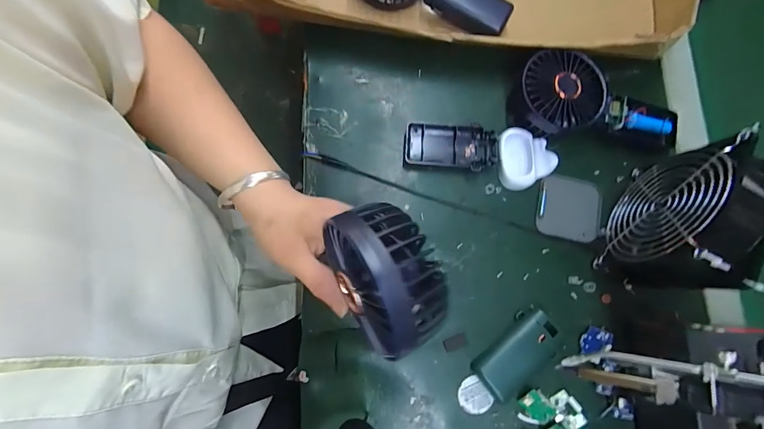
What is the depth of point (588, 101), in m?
0.35
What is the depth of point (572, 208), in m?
0.37
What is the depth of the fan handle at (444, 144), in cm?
37.0
